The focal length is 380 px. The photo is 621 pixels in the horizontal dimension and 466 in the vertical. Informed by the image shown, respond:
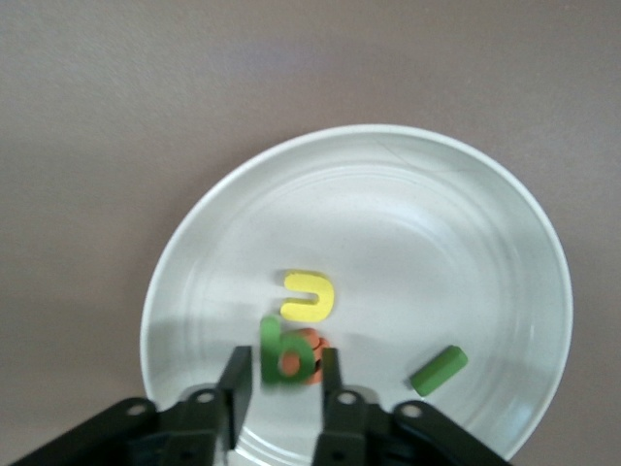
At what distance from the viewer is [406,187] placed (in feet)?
0.57

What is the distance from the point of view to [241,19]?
0.533ft

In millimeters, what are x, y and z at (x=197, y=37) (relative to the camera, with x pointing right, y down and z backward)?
(-50, -86, -162)

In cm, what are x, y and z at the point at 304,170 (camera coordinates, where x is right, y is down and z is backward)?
(-0.4, -2.8, -16.6)

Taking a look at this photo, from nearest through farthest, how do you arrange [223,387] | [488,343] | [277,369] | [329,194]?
[223,387], [277,369], [329,194], [488,343]

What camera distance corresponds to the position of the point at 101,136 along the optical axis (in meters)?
0.17

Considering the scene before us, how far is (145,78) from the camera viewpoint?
163mm

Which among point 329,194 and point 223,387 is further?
point 329,194

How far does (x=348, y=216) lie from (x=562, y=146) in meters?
0.11

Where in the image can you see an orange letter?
[315, 341]

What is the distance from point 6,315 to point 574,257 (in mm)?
288

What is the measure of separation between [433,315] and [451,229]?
45 millimetres

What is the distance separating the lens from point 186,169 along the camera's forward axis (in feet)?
0.56

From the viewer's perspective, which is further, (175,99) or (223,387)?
(175,99)

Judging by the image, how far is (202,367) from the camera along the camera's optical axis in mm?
180

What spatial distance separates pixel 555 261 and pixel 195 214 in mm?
162

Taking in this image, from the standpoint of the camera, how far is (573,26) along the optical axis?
17.7 cm

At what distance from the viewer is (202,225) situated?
0.16 m
